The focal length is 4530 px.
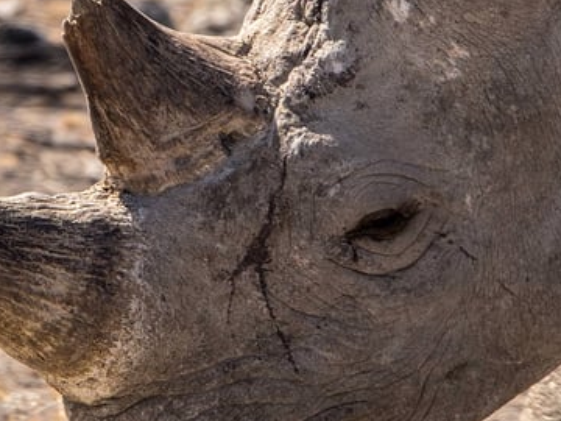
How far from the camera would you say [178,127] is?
23.0 ft

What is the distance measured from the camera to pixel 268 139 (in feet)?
23.3

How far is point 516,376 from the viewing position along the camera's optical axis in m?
7.50

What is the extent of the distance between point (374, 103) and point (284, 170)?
0.20 metres

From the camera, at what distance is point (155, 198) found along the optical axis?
699cm

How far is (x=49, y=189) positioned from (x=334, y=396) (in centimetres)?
836

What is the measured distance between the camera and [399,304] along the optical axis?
23.5 feet

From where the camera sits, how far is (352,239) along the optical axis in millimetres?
7133

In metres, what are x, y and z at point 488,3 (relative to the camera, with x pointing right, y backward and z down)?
(0.33, -7.24, -0.33)

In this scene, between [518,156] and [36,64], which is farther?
[36,64]

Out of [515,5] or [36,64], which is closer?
[515,5]

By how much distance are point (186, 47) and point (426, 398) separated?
714 mm

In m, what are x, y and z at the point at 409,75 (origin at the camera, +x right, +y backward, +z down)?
(0.20, -7.19, -0.21)

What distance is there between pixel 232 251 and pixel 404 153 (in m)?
0.34

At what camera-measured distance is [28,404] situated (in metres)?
11.9

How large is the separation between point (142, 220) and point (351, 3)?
1.92 ft

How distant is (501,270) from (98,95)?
753 millimetres

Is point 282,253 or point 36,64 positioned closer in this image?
point 282,253

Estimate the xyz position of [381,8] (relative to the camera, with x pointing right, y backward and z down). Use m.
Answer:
(0.16, -7.27, -0.32)

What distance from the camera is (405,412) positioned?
7307 mm

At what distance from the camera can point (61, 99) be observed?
18.1 meters
